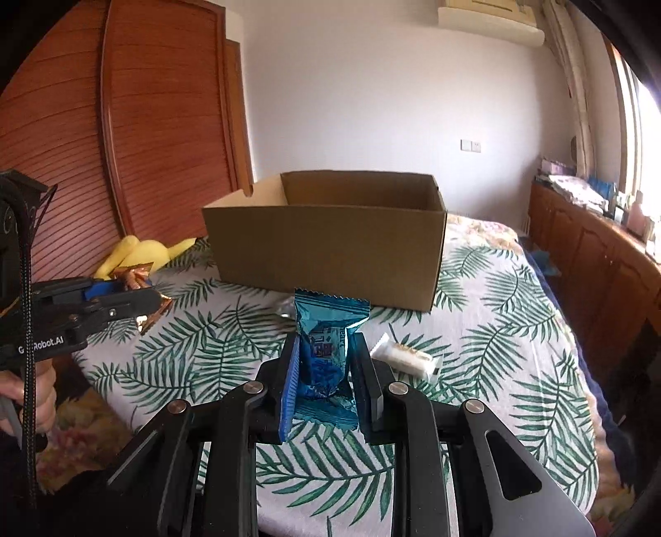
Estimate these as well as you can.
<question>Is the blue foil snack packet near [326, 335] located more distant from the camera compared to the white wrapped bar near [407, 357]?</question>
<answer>no</answer>
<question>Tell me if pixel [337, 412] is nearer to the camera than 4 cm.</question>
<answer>no</answer>
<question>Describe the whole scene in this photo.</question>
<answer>A black gripper holds a blue foil packet over a bed with a green leaf-print cover. A brown cardboard box, a white wrapped item and some yellow objects are on the bed. Reddish-brown wooden doors stand on the left, and a wooden cabinet sits by a bright window on the right.</answer>
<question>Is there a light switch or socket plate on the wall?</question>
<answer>Yes, there is a white plate on the wall.</answer>
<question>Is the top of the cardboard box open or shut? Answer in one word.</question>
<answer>Open</answer>
